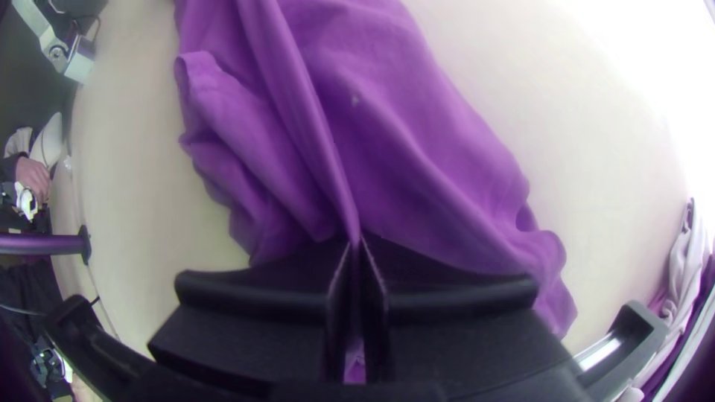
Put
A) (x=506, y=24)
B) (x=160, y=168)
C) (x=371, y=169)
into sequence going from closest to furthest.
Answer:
(x=371, y=169) → (x=506, y=24) → (x=160, y=168)

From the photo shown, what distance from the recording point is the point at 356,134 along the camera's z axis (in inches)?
4.98

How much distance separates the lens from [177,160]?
0.17m

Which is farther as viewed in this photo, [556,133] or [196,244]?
[196,244]

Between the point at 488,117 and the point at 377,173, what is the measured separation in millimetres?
80

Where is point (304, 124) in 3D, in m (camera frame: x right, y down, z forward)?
(-0.026, -0.022, 0.121)

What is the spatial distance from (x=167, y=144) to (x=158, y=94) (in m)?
0.06

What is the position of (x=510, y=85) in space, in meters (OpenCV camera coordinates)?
(0.101, -0.057, 0.142)

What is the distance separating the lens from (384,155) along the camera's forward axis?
0.407ft

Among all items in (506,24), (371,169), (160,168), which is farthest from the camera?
(160,168)

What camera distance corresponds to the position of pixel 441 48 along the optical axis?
14.9 cm

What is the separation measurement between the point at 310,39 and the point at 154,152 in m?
0.17

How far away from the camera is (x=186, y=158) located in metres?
0.17

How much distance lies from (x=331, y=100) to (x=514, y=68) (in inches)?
4.99

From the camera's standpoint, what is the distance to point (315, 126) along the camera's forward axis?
12.1 cm

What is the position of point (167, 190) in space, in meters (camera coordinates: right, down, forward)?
(-0.155, 0.016, 0.165)

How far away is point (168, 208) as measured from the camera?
16.4 centimetres

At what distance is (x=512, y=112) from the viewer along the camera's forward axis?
0.14 meters

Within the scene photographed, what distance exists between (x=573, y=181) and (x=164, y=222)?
0.31 metres

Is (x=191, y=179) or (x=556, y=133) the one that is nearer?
(x=556, y=133)

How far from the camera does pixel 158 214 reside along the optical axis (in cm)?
16.5

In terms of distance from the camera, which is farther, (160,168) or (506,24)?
(160,168)

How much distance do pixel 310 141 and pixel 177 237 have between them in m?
0.14
